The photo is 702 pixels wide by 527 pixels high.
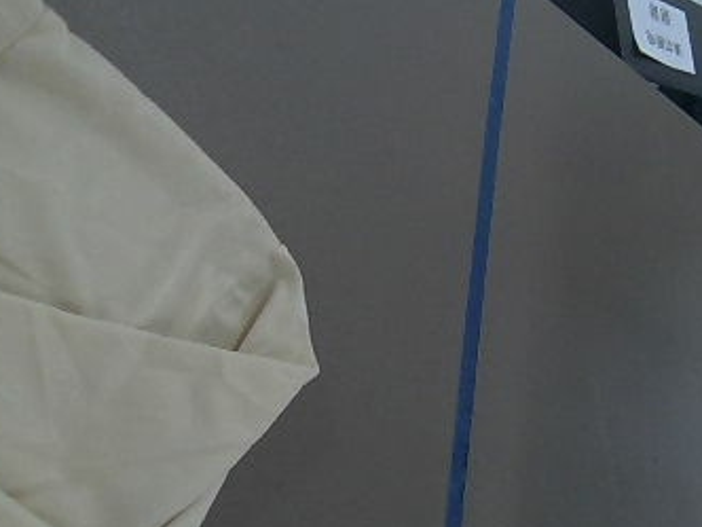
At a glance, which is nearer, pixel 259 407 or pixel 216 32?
pixel 259 407

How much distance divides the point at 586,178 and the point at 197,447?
30.2 cm

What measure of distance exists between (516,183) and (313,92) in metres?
0.129

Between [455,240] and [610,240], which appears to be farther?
[610,240]

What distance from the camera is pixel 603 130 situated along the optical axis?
1.850ft

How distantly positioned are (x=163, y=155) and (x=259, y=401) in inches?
3.70

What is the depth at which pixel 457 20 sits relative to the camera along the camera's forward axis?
1.627ft

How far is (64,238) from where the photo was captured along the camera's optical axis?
1.089 feet

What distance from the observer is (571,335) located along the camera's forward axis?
0.502 m

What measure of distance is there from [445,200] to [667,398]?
0.644ft

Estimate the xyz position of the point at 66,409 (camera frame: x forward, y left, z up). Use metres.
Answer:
(0.312, 0.086, -0.045)

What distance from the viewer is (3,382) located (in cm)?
30.4

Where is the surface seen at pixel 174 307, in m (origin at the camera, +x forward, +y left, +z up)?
(0.350, 0.060, -0.016)

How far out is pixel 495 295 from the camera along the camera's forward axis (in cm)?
46.9

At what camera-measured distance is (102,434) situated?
12.38 inches

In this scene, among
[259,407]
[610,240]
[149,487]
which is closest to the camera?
[149,487]

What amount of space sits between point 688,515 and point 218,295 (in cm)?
32.5

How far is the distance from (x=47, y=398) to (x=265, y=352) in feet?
0.267

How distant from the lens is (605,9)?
67.5cm

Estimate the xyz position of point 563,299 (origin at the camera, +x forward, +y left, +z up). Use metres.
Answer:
(0.503, -0.110, -0.018)

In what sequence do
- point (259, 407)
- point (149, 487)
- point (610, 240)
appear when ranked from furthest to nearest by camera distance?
point (610, 240) → point (259, 407) → point (149, 487)

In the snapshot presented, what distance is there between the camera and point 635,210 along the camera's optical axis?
0.568 m

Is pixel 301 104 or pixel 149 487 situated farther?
pixel 301 104
